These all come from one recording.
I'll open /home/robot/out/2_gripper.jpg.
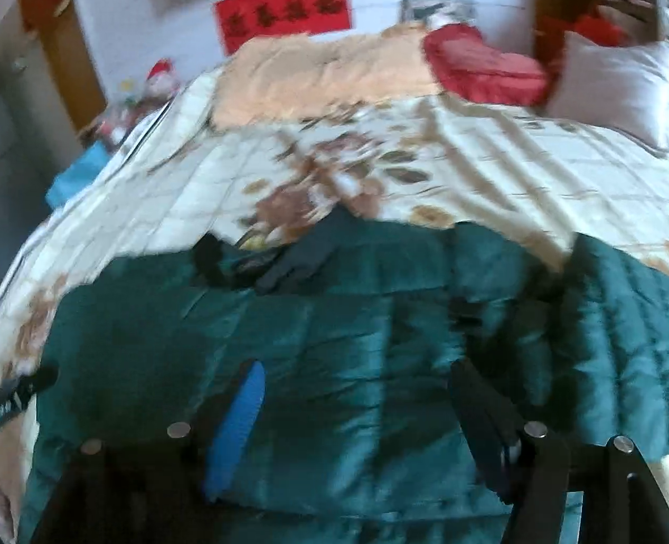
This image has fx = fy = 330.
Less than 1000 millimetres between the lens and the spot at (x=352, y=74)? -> yes
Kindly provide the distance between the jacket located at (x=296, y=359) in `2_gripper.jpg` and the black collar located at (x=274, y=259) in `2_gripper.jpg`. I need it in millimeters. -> 111 millimetres
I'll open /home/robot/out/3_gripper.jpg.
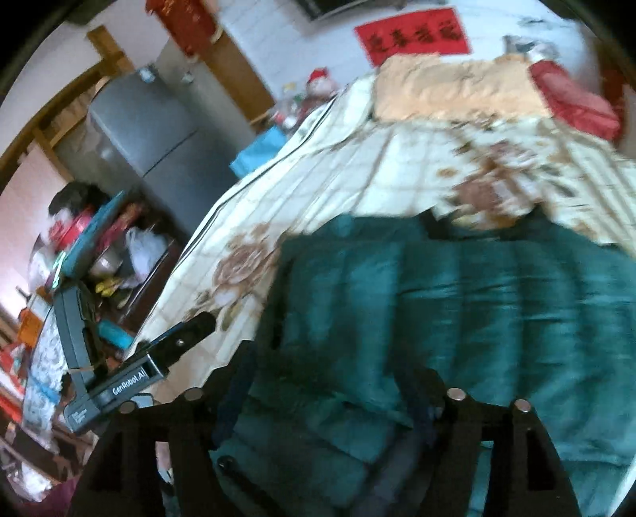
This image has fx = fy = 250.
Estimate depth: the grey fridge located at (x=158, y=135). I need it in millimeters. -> 1110 millimetres from the camera.
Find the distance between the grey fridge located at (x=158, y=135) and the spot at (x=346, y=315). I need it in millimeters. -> approx 1711 millimetres
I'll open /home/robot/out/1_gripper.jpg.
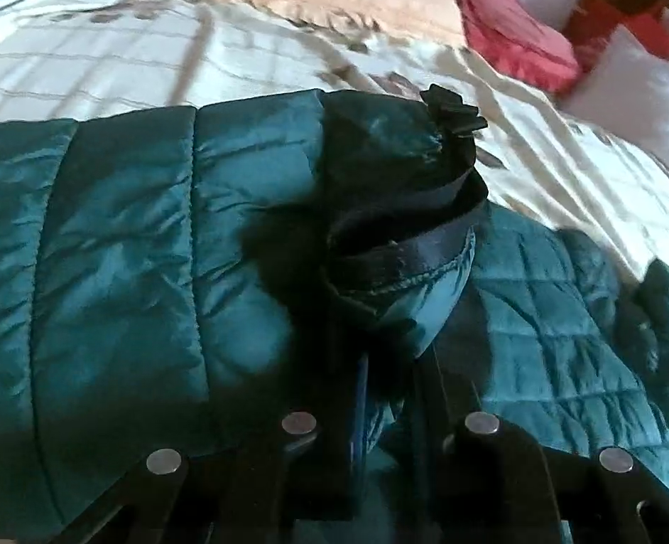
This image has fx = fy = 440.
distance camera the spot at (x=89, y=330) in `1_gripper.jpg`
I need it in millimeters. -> The depth is 125 millimetres.
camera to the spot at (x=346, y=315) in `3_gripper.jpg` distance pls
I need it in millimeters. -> About 196 millimetres from the camera.
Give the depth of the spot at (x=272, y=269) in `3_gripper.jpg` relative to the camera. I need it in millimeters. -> I'd estimate 405 millimetres.
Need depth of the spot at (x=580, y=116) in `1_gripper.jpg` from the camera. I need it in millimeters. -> 837 millimetres, roughly.
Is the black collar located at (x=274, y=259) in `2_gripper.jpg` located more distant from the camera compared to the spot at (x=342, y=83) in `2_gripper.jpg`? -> no
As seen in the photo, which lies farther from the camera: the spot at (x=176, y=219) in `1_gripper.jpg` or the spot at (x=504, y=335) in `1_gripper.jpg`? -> I'd go with the spot at (x=504, y=335) in `1_gripper.jpg`.
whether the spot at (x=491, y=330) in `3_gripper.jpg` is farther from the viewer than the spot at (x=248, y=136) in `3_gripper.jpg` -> no
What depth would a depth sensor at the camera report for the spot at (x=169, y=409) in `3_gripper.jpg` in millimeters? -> Roughly 63 millimetres from the viewpoint.
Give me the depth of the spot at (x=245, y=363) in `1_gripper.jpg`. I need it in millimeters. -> Approximately 131 millimetres.
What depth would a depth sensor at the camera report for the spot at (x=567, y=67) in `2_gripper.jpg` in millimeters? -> About 593 millimetres.
